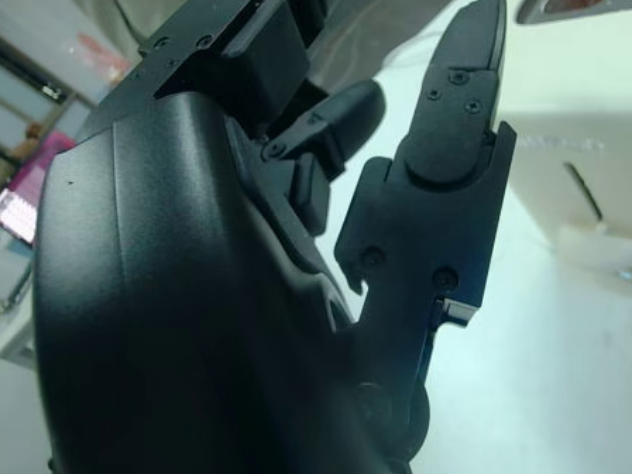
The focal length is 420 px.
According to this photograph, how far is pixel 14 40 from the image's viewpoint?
351.7 centimetres

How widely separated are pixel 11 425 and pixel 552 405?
2.155m

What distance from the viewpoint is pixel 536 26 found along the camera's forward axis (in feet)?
0.519

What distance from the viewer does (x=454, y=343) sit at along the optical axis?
29.5 cm

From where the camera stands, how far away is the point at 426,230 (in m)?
0.076

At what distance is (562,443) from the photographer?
0.732 ft

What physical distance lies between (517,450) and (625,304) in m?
0.105

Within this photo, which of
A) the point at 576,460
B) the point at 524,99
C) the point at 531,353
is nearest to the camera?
the point at 524,99

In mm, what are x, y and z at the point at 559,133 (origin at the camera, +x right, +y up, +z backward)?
(89, 38, -143)

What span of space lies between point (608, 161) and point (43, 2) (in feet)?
14.272

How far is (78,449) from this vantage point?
5.6cm

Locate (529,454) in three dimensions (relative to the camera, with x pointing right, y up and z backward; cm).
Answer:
(11.9, -12.1, -23.2)

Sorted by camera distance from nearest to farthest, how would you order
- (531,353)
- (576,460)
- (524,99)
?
(524,99)
(576,460)
(531,353)

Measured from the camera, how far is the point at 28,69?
11.862 ft

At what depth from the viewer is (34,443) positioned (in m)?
1.837

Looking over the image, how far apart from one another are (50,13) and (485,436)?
14.181 feet

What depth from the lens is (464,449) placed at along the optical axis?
0.260 m

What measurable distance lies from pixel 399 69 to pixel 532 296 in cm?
36.2

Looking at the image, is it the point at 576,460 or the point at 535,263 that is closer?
the point at 576,460

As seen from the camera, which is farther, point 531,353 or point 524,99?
point 531,353

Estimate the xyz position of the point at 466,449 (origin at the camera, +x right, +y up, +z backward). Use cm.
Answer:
(9.2, -13.0, -25.9)

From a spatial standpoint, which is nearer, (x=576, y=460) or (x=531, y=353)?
(x=576, y=460)
